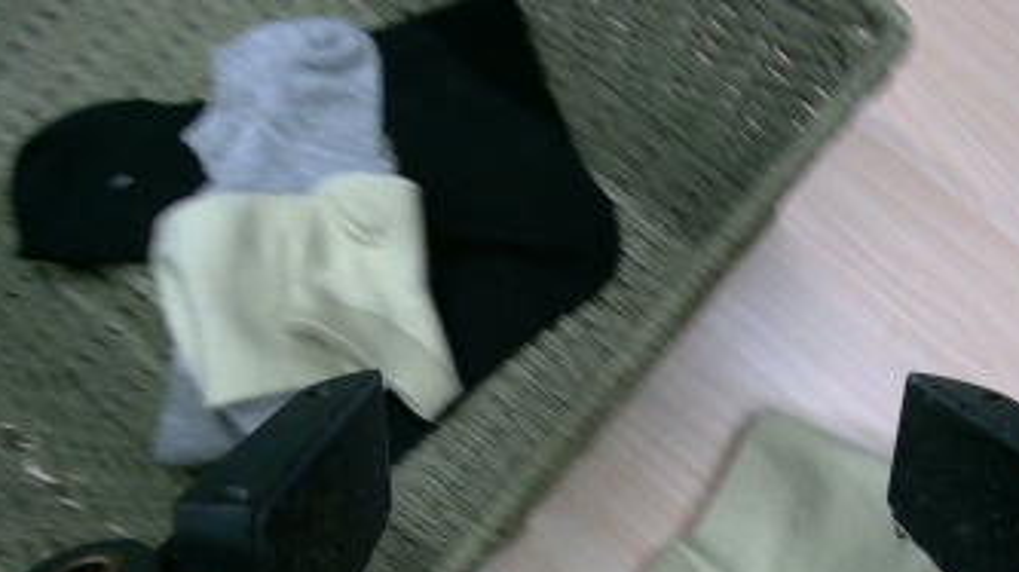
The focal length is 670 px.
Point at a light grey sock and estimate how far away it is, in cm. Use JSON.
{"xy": [286, 130], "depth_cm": 27.2}
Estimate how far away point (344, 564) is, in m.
0.083
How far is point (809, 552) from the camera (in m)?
0.270
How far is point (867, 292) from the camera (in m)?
0.287
